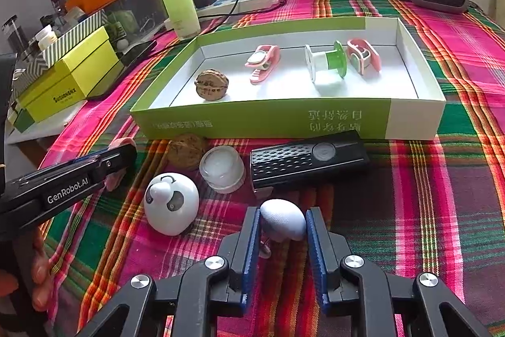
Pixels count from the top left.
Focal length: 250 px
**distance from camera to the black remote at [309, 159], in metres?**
Roughly 0.135 metres

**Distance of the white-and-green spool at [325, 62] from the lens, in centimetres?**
Roughly 20.0 centimetres

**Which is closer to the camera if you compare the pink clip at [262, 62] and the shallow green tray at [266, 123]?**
The shallow green tray

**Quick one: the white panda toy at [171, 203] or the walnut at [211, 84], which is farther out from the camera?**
The walnut

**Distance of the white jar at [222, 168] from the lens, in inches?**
Roughly 5.9 inches

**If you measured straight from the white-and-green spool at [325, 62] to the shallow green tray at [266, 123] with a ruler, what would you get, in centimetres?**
Roughly 8.2 centimetres

